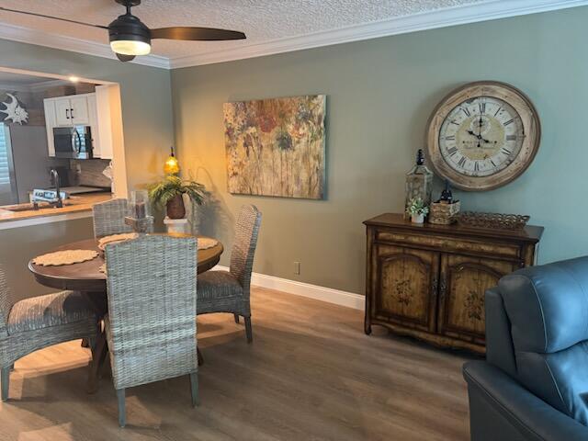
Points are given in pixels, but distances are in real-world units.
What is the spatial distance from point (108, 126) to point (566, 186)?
436 centimetres

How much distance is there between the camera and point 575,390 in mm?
1471

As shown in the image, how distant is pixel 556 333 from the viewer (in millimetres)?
1499

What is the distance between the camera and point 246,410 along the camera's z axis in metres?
2.44

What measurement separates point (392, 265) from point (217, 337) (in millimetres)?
1512

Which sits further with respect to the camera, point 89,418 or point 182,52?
point 182,52

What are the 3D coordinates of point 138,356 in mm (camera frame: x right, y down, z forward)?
(-856, 750, 2285)

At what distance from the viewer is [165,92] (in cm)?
477

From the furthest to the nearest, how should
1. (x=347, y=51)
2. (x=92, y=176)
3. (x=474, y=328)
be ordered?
(x=92, y=176)
(x=347, y=51)
(x=474, y=328)

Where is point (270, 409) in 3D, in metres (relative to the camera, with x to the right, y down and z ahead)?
(-0.14, 1.11, 2.44)

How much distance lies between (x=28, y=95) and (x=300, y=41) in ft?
15.6

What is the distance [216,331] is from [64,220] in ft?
6.27

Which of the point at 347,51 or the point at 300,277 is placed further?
the point at 300,277

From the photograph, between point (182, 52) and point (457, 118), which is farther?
point (182, 52)

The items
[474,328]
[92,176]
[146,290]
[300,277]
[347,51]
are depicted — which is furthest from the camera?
[92,176]

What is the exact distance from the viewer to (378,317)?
3.28 metres

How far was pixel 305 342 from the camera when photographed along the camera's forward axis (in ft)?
10.7

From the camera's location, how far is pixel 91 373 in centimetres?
261

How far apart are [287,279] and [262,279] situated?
1.06 feet

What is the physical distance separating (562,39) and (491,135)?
0.74 meters

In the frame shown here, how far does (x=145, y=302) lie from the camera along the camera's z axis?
2.23 metres

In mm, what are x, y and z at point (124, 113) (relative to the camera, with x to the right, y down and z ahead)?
(-1788, -1129, 4383)

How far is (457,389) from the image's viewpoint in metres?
2.63
